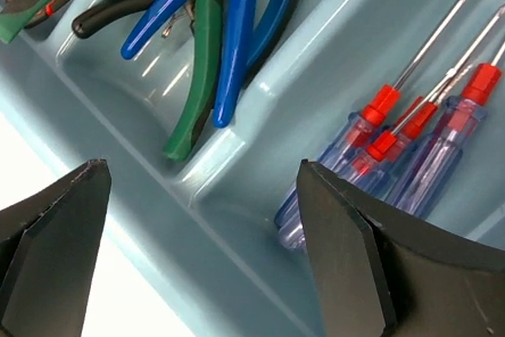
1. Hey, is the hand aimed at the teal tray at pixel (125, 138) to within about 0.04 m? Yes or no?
no
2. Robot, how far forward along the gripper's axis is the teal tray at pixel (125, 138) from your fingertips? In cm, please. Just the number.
7.4
